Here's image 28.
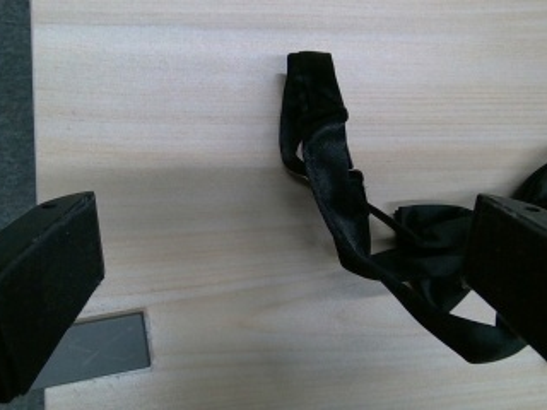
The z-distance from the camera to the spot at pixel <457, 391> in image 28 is 17.0 centimeters.
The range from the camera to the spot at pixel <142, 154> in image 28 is 14.4 centimeters.
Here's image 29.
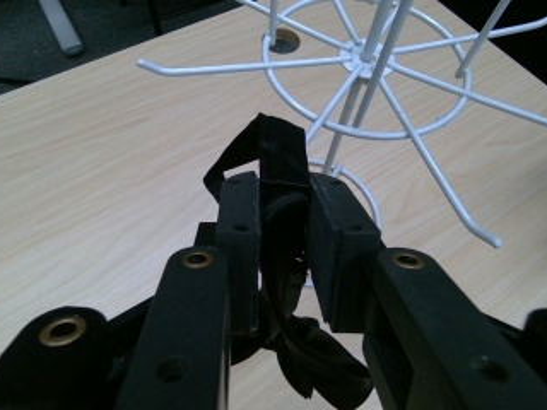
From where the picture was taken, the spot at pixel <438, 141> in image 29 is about 43.0 centimeters away.
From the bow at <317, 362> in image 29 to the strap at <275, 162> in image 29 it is 6.1 centimeters.
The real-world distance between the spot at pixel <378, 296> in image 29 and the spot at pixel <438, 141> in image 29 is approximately 40.1 centimeters.
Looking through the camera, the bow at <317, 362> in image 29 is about 10.5 centimeters away.
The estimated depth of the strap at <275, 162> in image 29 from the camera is 11.8 centimeters.
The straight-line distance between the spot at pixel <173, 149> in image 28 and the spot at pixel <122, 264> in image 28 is 4.9 centimeters.
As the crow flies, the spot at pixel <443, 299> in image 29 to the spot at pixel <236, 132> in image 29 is 36.5 centimeters.
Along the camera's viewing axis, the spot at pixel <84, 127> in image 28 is 14.0 centimeters out.
